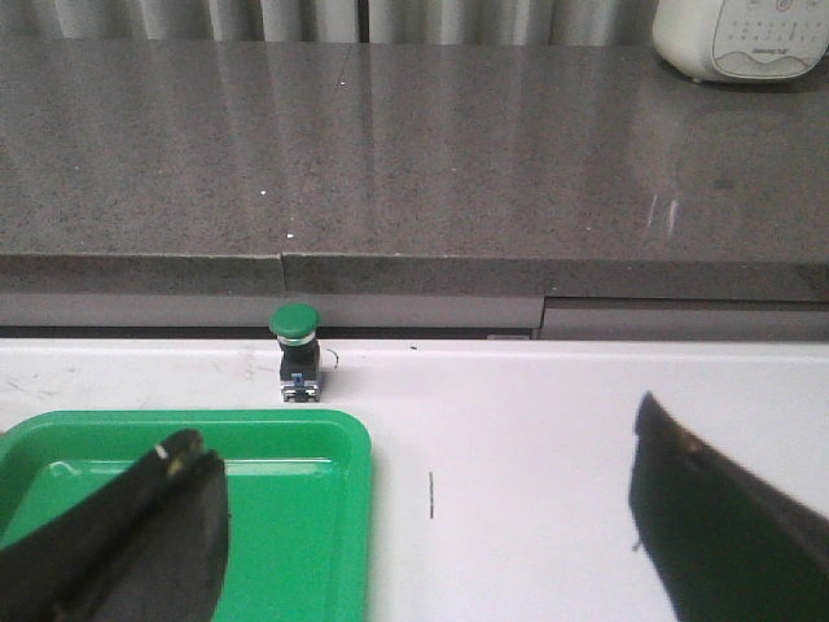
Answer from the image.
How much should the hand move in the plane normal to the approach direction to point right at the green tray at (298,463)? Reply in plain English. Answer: The alignment correction needed for the green tray at (298,463) in the gripper's frame is 8.7 centimetres left and 20.9 centimetres down.
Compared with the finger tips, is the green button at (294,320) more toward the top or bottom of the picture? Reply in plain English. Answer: The green button at (294,320) is nearer the top of the picture than the finger tips.
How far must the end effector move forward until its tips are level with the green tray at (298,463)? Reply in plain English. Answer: The remaining forward travel before the fingers are even with the green tray at (298,463) is 29.8 centimetres.
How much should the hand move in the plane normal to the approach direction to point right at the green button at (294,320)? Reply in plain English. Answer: In gripper coordinates, pointing the fingers straight at the green button at (294,320) calls for a shift of 9.5 centimetres left and 11.8 centimetres down.
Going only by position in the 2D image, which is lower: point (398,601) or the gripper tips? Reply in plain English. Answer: Point (398,601) is lower in the 2D image.
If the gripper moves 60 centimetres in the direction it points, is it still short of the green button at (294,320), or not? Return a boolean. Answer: False
